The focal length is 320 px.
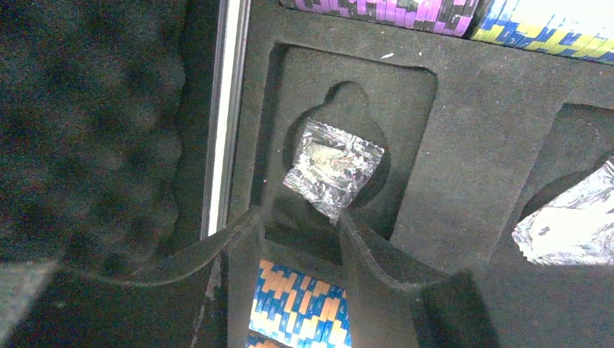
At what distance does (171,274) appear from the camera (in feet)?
0.227

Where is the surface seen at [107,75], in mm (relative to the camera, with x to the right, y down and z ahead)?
(-72, -34, 110)

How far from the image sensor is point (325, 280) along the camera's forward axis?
15.1 centimetres

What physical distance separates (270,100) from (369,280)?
94 millimetres

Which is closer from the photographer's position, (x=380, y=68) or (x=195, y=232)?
(x=380, y=68)

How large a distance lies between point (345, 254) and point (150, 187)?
0.090m

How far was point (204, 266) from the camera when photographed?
3.03 inches

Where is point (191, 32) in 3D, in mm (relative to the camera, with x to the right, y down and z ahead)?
(-49, -57, 127)

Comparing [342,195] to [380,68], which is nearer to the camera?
[380,68]

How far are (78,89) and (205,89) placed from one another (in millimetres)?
45

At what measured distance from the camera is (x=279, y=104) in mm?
145

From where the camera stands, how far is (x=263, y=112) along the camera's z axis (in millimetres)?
140

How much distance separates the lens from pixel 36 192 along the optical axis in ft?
0.341

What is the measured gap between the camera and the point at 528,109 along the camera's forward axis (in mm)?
107

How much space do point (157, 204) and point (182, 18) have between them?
3.20 inches

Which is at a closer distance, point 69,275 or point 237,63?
point 69,275

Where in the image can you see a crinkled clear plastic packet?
[333, 168]

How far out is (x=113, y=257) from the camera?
13.6 centimetres
